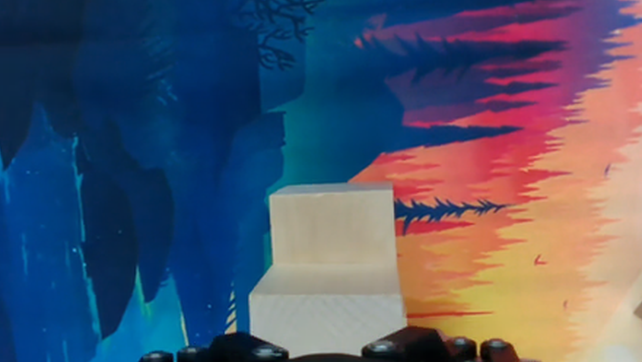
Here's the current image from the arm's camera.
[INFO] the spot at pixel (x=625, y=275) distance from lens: 36 cm.
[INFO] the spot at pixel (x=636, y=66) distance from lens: 35 cm.
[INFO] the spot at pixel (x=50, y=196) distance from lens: 38 cm.
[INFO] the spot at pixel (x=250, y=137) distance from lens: 37 cm.
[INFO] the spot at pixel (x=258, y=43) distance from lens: 37 cm.
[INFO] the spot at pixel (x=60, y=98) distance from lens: 38 cm.
